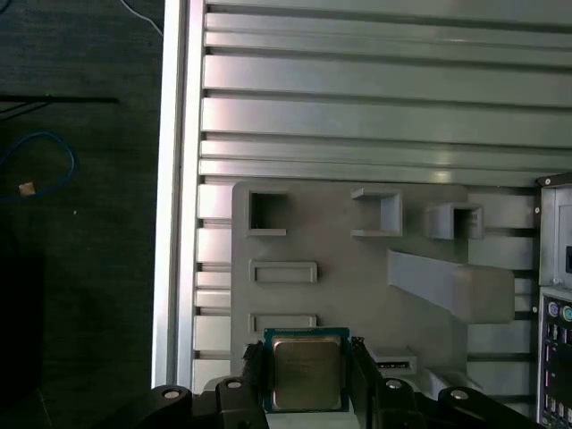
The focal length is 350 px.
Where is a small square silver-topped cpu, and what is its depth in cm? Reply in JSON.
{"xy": [308, 362], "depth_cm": 14.8}
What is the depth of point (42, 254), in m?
1.13
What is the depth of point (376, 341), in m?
0.32
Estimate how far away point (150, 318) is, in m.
1.14
